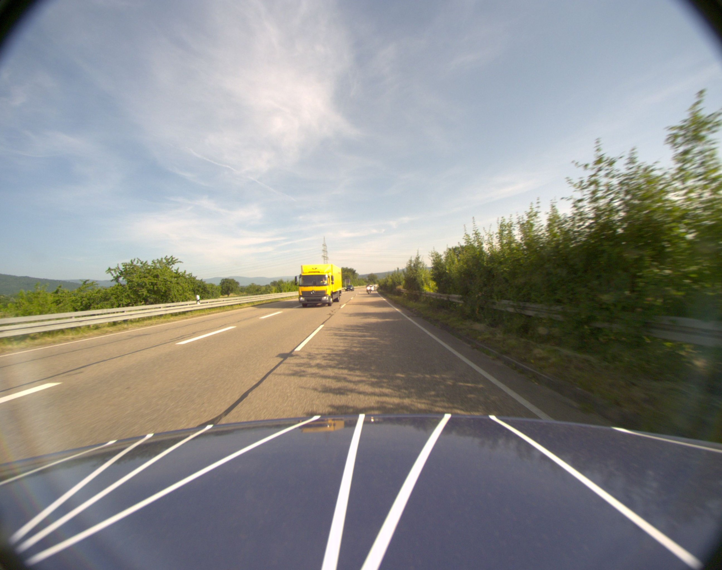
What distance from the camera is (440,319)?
10015 millimetres

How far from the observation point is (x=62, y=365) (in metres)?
6.08

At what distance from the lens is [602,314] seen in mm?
3907

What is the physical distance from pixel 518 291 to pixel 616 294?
220 centimetres

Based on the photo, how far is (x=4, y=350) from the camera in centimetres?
726

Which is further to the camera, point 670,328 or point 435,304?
point 435,304

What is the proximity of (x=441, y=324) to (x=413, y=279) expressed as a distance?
9.79m

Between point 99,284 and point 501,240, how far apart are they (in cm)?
3709

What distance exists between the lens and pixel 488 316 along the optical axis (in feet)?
22.9

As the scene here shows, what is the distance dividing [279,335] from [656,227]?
29.9ft

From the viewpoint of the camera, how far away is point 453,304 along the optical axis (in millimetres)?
10857

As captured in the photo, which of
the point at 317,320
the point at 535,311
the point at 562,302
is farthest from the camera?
the point at 317,320

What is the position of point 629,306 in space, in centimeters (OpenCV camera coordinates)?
(370, 26, 351)

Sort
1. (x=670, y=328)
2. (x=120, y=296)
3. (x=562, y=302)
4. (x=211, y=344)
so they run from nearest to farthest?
(x=670, y=328) → (x=562, y=302) → (x=211, y=344) → (x=120, y=296)

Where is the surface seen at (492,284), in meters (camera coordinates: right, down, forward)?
(3.71, -0.10, 7.24)

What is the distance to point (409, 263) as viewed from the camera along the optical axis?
1878 centimetres

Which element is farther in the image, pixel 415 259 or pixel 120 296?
pixel 120 296

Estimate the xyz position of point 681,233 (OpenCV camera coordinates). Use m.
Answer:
(3.78, -0.65, 3.00)

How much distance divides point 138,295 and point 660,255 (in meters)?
36.4

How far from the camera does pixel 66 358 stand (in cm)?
680

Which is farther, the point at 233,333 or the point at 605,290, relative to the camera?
the point at 233,333

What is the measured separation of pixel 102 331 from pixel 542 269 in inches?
599

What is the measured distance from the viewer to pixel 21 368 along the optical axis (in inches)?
235
